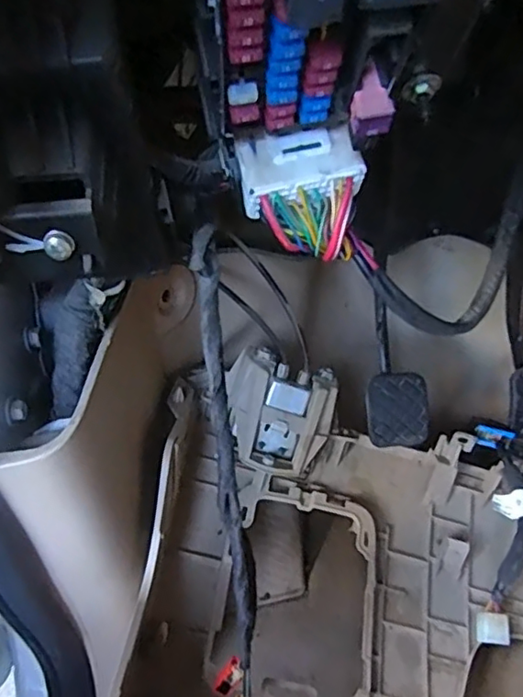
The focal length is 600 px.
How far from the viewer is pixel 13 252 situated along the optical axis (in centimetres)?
20.3

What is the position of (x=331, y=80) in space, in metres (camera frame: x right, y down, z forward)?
(0.025, -0.095, 0.222)

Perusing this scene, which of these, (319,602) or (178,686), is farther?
(319,602)

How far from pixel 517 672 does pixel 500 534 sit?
122mm

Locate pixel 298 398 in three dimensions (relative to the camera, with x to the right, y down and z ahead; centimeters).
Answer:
(3.0, 4.1, 48.0)

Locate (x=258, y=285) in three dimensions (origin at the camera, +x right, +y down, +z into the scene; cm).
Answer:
(-0.3, -5.4, 53.3)

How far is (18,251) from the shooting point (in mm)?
202

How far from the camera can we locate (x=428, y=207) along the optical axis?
2.074 ft

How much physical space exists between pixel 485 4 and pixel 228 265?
310 mm

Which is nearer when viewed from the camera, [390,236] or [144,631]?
[144,631]

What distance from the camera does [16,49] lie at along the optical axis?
0.18 metres

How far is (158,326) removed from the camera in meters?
0.45

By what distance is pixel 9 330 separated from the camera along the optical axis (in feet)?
1.05

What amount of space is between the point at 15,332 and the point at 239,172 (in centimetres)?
15.4

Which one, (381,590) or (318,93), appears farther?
(381,590)

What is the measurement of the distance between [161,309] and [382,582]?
273mm

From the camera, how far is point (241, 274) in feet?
1.71

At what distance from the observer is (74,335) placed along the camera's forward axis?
31.2 centimetres

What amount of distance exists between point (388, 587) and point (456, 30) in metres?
0.47

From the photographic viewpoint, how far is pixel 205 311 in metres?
0.31

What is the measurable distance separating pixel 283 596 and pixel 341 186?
0.42m

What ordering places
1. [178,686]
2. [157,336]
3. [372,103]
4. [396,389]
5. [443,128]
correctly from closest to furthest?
[372,103], [178,686], [157,336], [396,389], [443,128]

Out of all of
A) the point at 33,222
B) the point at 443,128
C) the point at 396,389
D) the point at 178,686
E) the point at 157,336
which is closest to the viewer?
the point at 33,222
